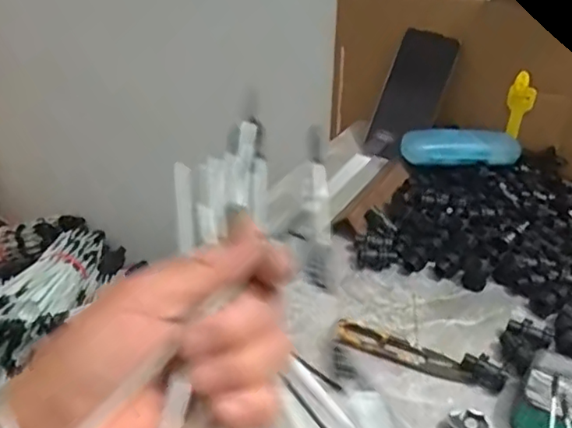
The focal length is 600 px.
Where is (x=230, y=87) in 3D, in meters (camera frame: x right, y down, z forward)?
(-0.151, -0.342, 1.628)

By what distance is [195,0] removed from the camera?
1308mm

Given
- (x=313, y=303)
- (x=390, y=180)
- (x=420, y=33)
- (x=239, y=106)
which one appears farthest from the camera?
(x=239, y=106)

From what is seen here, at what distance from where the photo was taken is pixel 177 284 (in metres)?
0.239

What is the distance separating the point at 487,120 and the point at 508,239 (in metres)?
0.250

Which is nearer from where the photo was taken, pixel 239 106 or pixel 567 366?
pixel 567 366

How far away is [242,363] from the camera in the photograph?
23.8cm

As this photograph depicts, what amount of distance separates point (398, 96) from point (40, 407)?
0.689 m

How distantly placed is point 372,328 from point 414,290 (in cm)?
7.5

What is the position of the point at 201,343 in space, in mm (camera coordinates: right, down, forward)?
(-33, 51, 238)

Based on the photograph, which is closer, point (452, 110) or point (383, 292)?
point (383, 292)

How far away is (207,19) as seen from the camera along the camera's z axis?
138.7 cm

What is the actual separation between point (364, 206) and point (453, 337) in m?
0.175

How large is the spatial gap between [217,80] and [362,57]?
797 millimetres

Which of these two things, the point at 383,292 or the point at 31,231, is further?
the point at 31,231

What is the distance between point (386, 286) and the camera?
1.944 ft

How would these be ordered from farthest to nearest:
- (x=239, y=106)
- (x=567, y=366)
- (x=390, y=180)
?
(x=239, y=106)
(x=390, y=180)
(x=567, y=366)

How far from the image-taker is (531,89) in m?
0.757

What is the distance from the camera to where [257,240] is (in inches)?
9.82

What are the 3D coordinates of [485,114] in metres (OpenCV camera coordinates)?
(0.269, -0.135, 0.810)

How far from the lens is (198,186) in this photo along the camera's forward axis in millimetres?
278

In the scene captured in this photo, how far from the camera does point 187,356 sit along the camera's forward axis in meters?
0.237

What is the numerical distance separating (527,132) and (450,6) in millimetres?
194
